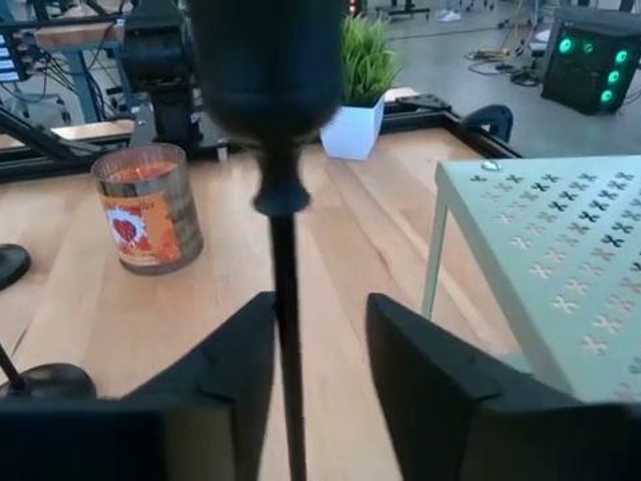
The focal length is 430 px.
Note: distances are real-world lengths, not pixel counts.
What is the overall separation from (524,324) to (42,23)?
1951 millimetres

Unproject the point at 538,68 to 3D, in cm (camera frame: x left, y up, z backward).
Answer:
(-178.2, 140.9, -368.8)

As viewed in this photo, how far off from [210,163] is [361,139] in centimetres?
18.9

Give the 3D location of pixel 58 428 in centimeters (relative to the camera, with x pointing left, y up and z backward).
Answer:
(2.0, -1.4, -3.1)

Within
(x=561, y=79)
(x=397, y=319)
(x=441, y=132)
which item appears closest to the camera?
(x=397, y=319)

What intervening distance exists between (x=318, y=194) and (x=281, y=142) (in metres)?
0.402

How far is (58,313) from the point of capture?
32.1 cm

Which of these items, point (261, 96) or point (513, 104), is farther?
point (513, 104)

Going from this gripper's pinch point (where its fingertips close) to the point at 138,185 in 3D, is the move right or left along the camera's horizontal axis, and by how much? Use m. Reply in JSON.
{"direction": "left", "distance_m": 0.138}

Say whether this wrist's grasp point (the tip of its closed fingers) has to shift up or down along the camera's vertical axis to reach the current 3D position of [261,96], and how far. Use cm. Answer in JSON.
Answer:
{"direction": "up", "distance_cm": 3.9}

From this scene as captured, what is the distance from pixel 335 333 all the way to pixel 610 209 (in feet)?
0.595

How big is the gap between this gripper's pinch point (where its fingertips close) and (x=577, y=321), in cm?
7.4

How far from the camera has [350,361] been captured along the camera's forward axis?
28.7cm

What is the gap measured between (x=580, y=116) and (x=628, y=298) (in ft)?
11.016

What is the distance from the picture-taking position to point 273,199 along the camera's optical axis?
74 millimetres

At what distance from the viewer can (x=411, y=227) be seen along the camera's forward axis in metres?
0.415

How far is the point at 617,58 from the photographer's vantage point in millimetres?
2823

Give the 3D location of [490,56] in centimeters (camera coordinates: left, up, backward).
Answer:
(-162.2, 176.1, -427.4)

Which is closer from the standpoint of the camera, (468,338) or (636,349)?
(636,349)

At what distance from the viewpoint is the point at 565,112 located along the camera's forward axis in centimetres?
305.0

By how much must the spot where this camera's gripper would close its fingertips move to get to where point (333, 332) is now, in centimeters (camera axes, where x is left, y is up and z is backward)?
(-0.7, -4.6, -19.7)

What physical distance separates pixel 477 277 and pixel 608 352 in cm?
23.8

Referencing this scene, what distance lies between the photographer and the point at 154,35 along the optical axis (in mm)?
460

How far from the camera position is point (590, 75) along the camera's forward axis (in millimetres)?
2982

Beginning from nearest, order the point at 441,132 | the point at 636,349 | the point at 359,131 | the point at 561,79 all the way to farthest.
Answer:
1. the point at 636,349
2. the point at 359,131
3. the point at 441,132
4. the point at 561,79

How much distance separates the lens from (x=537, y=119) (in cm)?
295.0

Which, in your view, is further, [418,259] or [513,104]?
[513,104]
